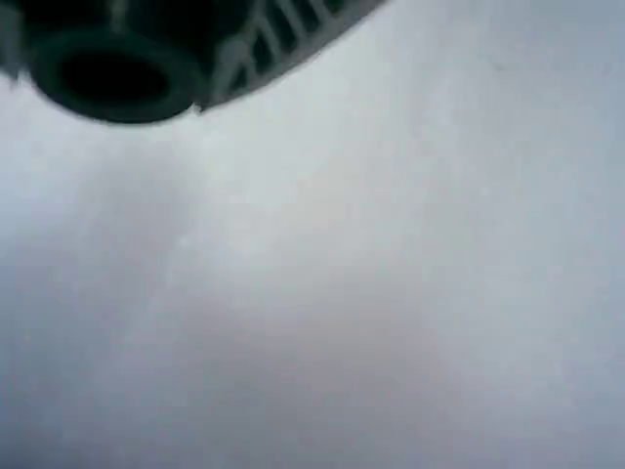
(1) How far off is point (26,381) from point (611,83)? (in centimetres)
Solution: Around 26.2 cm.
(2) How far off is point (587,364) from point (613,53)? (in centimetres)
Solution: Around 12.4 cm.
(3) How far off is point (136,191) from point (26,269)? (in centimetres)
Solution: Around 5.9 cm.
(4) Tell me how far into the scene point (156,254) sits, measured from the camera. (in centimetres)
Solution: Estimated at 17.5 cm.
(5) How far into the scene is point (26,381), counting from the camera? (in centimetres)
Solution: Maybe 20.1 cm.
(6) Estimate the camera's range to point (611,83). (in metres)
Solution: It's 0.147 m away.
